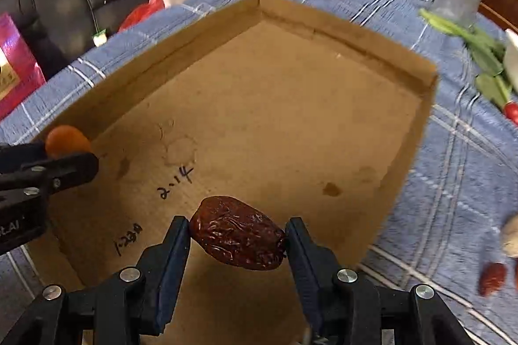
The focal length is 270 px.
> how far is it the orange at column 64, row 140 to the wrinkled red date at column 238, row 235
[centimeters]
12.2 cm
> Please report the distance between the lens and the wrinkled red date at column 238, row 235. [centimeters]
10.4 cm
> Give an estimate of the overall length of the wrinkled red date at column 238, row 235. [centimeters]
4.2 cm
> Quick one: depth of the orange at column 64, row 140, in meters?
0.144 m
